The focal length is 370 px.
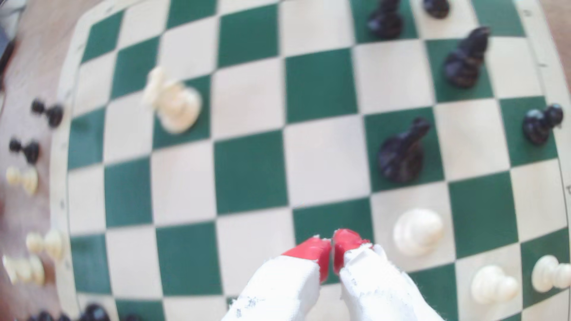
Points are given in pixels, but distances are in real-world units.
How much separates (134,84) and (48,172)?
96 millimetres

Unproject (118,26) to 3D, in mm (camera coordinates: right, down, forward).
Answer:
(-128, -100, 211)

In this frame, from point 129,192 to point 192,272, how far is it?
59 mm

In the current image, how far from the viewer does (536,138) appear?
15.1cm

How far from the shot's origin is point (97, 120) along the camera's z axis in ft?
0.650

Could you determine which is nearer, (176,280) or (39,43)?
(176,280)

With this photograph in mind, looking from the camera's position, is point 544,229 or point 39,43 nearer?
point 544,229

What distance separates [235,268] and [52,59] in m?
0.229

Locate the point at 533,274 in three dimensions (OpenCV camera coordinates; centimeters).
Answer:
(11.9, 5.4, 14.1)

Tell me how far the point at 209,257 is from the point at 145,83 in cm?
10.8

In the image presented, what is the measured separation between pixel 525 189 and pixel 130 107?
0.734 feet

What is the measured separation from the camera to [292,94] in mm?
179

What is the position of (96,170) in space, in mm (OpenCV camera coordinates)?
(-124, 1, 192)

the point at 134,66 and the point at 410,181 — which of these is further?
the point at 134,66

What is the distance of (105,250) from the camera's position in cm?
18.2

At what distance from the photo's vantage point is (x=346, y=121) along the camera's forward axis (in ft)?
0.567

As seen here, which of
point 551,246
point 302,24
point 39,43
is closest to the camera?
point 551,246

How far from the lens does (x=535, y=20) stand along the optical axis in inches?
6.53

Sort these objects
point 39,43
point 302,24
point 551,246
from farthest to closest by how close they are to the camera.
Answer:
1. point 39,43
2. point 302,24
3. point 551,246

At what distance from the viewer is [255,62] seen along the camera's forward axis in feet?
0.609

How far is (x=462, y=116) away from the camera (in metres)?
0.164

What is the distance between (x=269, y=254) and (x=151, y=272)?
68 millimetres

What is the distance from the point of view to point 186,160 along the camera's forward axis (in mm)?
183
